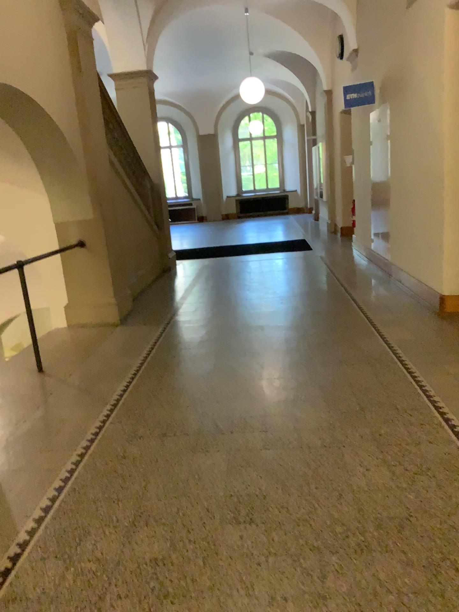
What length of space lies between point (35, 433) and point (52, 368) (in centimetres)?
123

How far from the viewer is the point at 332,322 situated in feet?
16.0

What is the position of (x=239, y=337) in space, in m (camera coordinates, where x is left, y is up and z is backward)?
(-0.10, -0.35, -4.74)

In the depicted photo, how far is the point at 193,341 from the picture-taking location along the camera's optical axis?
4.73 m

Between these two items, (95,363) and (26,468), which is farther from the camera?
(95,363)

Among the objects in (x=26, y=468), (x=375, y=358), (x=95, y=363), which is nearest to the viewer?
(x=26, y=468)

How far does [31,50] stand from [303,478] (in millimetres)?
3896

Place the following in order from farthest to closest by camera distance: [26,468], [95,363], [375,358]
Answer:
1. [95,363]
2. [375,358]
3. [26,468]

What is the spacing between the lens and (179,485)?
253 cm

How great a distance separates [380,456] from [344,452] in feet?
0.60

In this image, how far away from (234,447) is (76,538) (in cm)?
97

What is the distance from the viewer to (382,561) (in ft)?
6.30

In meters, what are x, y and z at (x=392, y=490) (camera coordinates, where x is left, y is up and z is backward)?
(-0.75, -0.87, -2.33)

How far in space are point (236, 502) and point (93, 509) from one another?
67cm

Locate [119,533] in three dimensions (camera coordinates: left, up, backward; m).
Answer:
(0.47, -1.01, -2.21)

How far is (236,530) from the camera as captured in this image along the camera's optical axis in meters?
2.17

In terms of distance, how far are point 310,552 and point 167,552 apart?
58 cm

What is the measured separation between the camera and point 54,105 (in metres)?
4.70

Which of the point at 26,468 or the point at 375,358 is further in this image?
the point at 375,358

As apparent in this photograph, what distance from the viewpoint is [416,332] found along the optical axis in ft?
14.4

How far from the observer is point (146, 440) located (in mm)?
3000

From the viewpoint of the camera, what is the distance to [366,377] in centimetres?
360
